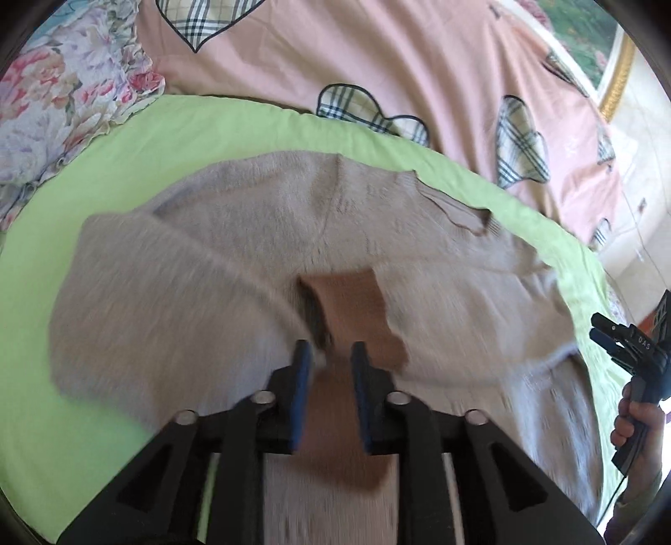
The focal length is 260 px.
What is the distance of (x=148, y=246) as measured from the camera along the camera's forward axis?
12.9 cm

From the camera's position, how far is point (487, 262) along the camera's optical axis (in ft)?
0.967

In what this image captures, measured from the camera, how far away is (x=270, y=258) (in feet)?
0.622

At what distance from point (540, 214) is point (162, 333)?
0.706m

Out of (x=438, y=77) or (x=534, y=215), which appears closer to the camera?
(x=438, y=77)

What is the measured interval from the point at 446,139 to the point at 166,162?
0.417m

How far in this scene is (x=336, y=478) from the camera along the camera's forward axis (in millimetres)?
119

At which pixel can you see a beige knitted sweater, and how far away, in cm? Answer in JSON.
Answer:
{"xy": [218, 268], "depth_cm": 14.4}

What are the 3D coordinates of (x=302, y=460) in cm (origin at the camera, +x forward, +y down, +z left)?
(12.0, 10.0, 1.6)

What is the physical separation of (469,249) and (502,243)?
10.2 centimetres

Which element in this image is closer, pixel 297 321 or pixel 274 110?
pixel 297 321

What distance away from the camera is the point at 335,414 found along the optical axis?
0.434 feet

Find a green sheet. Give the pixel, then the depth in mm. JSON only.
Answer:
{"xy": [139, 138], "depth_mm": 212}

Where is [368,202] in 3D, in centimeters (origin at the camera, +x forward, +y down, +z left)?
(25.7, -8.2, -4.0)

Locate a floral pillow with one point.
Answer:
(55, 105)

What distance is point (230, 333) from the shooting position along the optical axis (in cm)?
13.0

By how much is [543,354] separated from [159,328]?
39.8 cm

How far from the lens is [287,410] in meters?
0.073

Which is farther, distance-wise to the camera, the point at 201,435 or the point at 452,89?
the point at 452,89

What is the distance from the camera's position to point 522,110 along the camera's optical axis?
0.953 feet
